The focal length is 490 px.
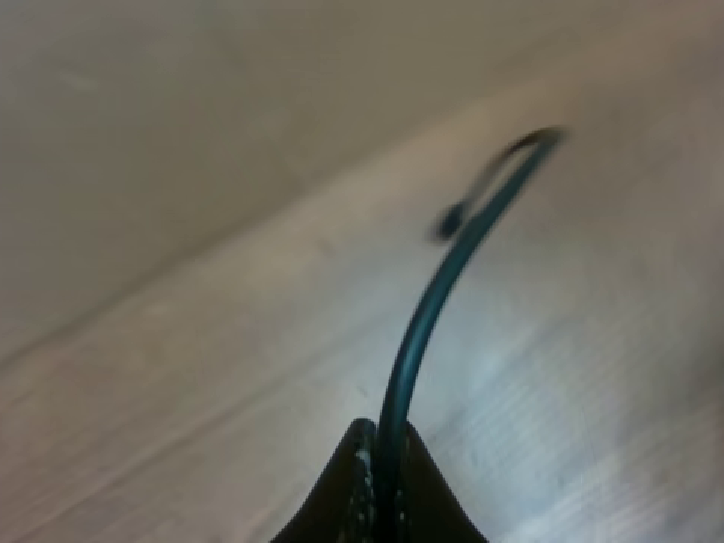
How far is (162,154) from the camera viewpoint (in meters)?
0.407

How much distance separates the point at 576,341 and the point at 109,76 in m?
0.430

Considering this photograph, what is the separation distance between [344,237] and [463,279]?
5.20 inches

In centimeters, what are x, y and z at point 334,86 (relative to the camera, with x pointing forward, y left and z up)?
(43.3, 2.4, 16.3)

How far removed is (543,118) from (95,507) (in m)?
0.595

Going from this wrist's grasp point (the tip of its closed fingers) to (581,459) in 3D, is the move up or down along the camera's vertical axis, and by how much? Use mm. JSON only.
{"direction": "down", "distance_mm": 125}

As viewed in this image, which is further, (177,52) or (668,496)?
(668,496)

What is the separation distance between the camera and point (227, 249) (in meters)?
0.532

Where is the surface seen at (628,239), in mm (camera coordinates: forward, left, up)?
(475, -267, 33)

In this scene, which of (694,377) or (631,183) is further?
(631,183)

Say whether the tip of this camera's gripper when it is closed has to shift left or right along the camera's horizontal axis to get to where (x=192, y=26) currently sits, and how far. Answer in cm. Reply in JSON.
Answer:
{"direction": "left", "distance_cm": 11.8}

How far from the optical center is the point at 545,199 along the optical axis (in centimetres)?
50.5

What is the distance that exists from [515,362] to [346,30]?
0.320 meters

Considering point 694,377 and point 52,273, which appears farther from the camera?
point 52,273

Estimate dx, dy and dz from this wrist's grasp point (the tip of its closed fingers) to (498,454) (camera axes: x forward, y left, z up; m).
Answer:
(0.319, -0.113, -0.124)

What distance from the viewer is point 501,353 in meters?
0.448

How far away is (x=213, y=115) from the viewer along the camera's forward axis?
1.311 ft

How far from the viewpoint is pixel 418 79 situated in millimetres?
474

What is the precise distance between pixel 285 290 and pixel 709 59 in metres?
0.556

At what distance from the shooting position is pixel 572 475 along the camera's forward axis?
1.309ft

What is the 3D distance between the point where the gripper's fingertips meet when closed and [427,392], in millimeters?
361

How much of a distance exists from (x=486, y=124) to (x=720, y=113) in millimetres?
258

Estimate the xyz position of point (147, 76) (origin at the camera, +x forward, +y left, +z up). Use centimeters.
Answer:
(34.8, 14.9, 13.6)

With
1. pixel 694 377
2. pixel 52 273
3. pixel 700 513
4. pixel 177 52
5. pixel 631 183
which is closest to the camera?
pixel 177 52

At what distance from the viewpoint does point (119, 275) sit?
49.5 cm

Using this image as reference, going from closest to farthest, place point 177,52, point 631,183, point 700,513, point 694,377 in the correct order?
point 177,52
point 700,513
point 694,377
point 631,183

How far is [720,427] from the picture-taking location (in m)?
0.396
